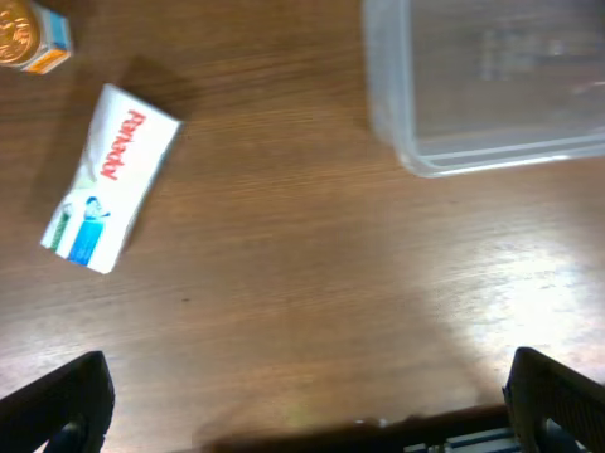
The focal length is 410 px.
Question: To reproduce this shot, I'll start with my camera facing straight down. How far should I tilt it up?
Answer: 16 deg

